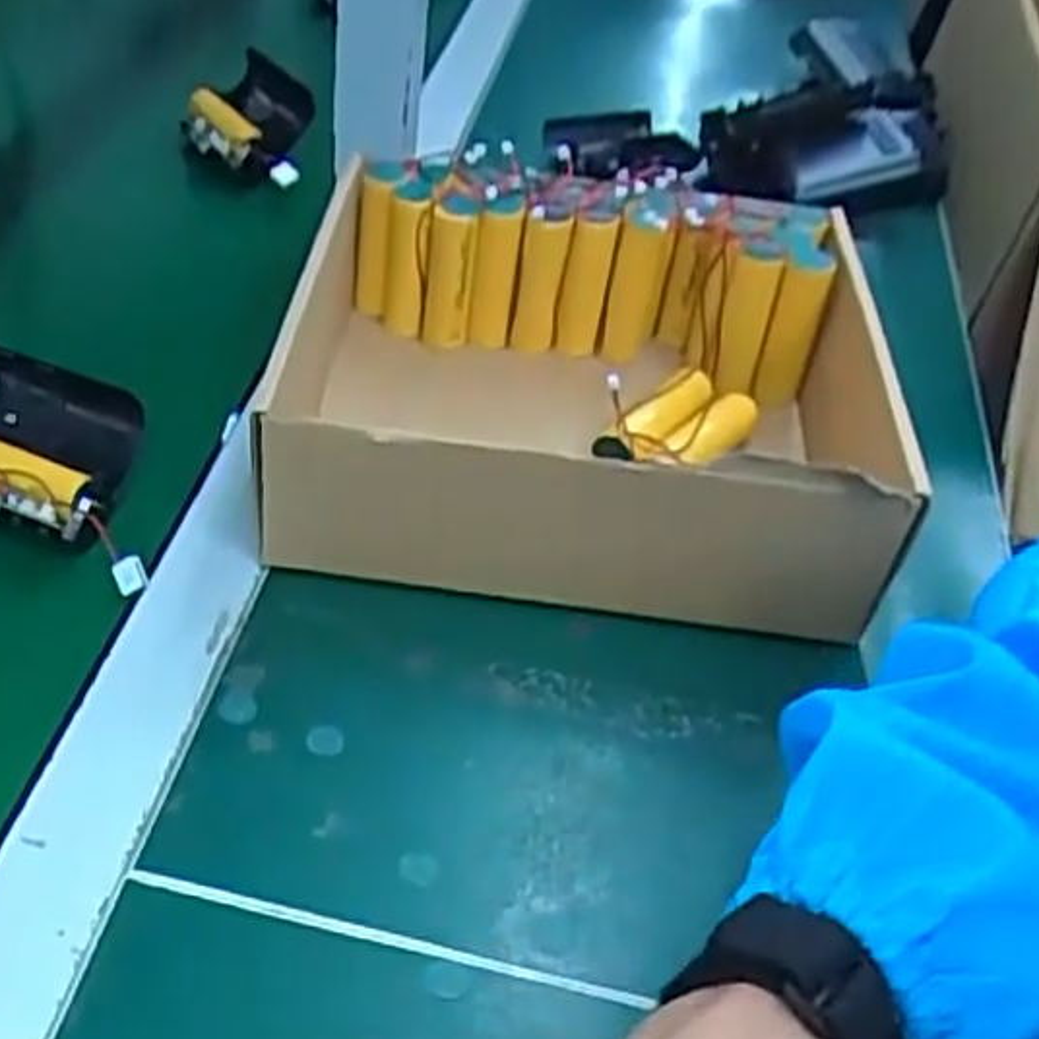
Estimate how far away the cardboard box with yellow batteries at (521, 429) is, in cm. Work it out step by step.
Edge pixels: (253, 409), (931, 487)
Real size ≈ 29.4 cm
Apparent size = √((931 − 253)² + (487 − 409)²) = 682 px
Focal length ≈ 1240 px
Distance = focal length × real size / apparent size = 1240 × 29.4 / 682 = 53.5 cm
